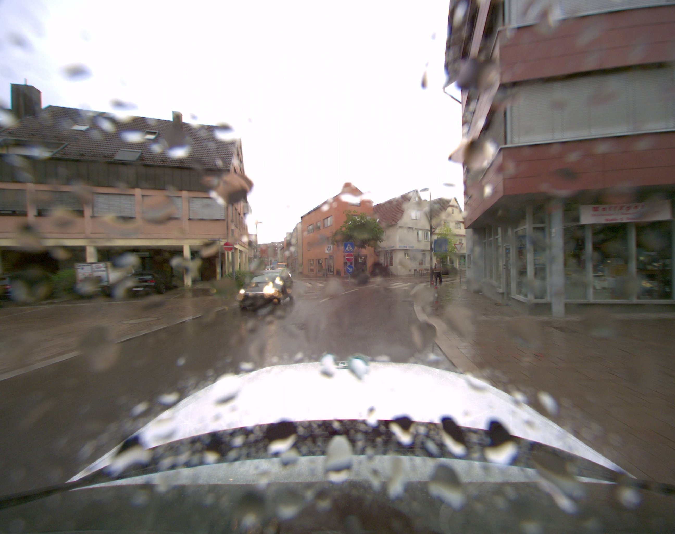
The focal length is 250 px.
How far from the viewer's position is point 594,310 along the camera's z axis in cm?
695

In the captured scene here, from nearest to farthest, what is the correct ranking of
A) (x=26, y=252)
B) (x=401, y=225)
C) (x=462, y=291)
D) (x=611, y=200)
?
(x=611, y=200) < (x=462, y=291) < (x=26, y=252) < (x=401, y=225)

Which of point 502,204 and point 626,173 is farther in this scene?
point 502,204

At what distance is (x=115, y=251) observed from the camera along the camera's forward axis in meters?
19.8

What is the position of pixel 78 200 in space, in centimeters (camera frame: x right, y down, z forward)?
(-1681, -410, 1611)

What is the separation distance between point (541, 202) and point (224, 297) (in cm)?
1581

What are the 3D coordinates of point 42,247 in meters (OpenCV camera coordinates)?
(-19.62, -1.15, 16.52)

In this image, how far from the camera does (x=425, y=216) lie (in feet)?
118

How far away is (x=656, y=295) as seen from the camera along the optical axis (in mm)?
6914

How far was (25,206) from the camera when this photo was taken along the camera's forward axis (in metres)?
15.5

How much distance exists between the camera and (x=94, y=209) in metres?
16.3

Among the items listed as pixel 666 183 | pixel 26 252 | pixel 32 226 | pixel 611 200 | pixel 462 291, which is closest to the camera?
pixel 666 183

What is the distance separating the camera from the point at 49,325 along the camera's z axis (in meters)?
8.39

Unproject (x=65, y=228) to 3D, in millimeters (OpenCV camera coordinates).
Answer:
(-17389, -2323, 15858)

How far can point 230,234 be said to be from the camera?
1832cm

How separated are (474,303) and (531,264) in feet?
9.14

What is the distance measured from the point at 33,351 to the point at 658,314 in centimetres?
1449

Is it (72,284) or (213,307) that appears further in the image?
(72,284)

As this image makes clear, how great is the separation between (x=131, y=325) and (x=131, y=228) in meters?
12.8

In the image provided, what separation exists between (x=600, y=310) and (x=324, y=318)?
765 centimetres

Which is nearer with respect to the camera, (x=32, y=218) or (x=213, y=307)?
(x=213, y=307)

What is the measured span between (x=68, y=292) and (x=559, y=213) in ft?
74.9

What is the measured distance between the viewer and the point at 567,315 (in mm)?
6750
